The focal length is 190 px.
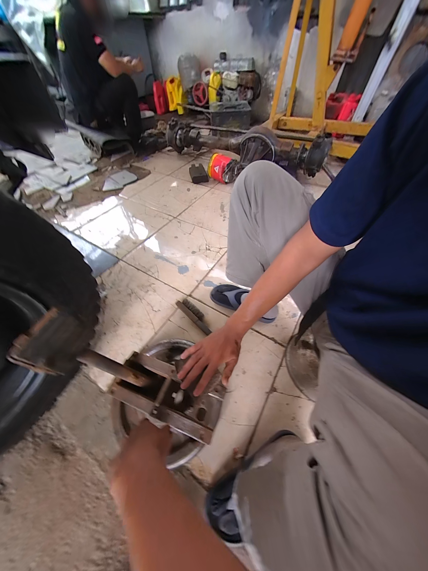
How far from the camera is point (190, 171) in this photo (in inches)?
52.75

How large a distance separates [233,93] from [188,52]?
56.0 centimetres

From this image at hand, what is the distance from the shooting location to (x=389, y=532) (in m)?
0.094

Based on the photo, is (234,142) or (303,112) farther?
(303,112)

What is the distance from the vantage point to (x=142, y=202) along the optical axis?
3.868ft

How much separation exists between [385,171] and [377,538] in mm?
289

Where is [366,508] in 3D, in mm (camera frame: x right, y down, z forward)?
(86, 126, 105)

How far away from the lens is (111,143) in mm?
1421

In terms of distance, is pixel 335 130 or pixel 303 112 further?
pixel 303 112

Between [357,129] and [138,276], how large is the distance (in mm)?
2083

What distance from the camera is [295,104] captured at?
183.3 centimetres

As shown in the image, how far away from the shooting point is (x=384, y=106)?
1457 millimetres

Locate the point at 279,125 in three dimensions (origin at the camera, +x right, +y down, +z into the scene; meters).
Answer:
(0.574, -1.409, 1.641)

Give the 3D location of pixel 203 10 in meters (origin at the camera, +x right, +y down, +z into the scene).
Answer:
(-0.080, -2.051, 1.389)

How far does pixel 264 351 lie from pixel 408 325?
453 millimetres

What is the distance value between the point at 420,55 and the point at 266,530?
2455mm

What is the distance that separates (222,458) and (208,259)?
696 mm

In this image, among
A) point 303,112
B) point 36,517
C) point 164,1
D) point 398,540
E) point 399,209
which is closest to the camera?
point 398,540

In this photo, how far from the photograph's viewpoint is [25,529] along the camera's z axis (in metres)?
0.394

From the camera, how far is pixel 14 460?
0.472m

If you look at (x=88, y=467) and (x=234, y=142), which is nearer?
(x=88, y=467)

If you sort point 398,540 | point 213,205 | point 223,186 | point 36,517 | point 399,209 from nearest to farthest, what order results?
point 398,540
point 399,209
point 36,517
point 213,205
point 223,186

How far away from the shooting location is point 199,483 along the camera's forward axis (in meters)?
0.429
